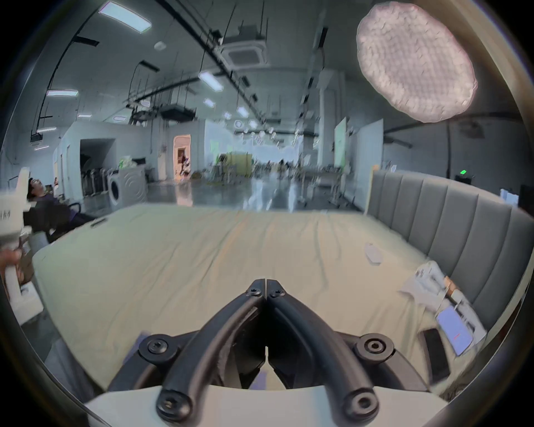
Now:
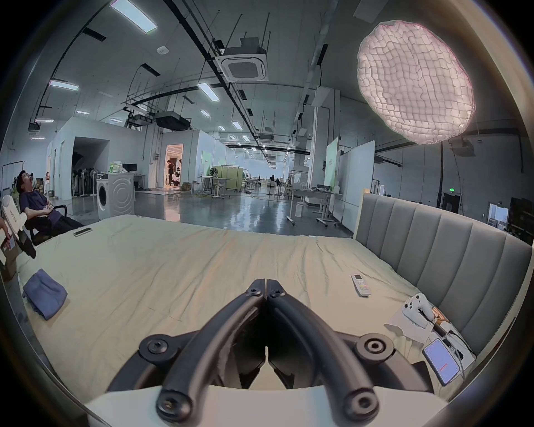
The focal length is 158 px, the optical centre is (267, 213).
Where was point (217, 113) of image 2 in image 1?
[221, 102]
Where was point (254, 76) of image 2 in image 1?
[255, 63]
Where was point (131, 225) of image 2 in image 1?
[147, 212]
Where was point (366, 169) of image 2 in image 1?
[376, 148]
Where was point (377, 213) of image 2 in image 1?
[387, 188]
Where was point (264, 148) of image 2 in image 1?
[271, 132]
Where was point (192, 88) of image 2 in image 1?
[193, 80]
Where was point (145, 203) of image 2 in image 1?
[157, 194]
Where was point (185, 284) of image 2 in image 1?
[203, 256]
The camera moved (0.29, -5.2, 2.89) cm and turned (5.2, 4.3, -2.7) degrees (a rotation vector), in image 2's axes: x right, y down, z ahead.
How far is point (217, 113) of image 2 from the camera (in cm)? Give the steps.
Same point in image 1: (221, 102)
Lens distortion: too large to triangulate
Estimated depth ≈ 639.2 cm
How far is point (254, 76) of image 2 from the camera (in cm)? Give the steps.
Same point in image 1: (255, 63)
Lens distortion: too large to triangulate
Estimated depth ≈ 271.2 cm
